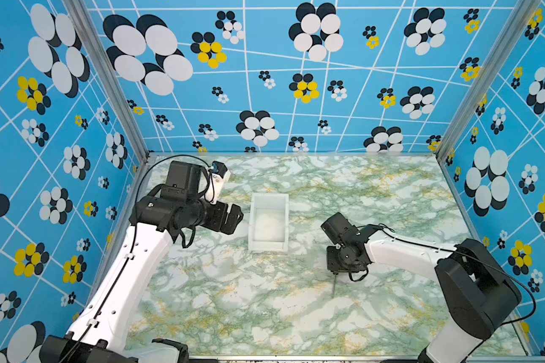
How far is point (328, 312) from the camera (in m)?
0.849
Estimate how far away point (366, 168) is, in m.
1.179
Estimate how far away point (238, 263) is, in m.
0.941
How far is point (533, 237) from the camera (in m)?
0.822
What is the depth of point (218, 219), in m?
0.675
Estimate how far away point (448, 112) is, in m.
1.110
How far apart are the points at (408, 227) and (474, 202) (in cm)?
26.3
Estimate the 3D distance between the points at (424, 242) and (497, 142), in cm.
64.2
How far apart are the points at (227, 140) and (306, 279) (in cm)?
60.9
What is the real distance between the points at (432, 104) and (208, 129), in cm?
81.2
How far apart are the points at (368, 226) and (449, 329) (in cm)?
24.3
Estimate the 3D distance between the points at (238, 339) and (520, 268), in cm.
80.1
